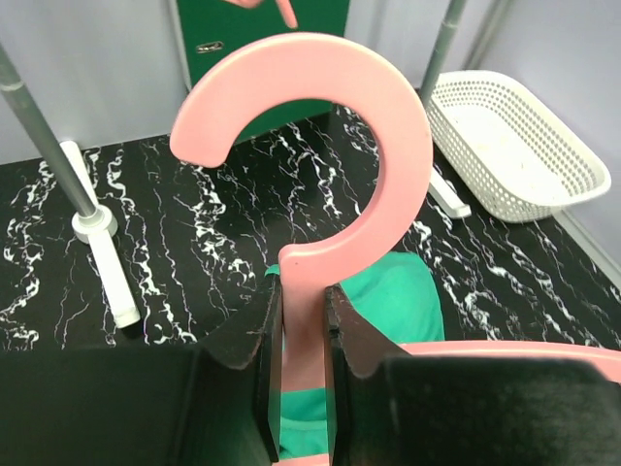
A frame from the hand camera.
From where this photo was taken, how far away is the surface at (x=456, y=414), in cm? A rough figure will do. ~3 centimetres
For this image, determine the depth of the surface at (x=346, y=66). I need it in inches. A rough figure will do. ~4 inches
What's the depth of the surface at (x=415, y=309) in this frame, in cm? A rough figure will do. ~52 centimetres
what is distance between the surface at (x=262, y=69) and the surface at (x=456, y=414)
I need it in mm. ~89 millimetres
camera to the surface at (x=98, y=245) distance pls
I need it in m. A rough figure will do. ~0.55 metres
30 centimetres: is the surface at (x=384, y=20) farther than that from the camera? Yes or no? Yes
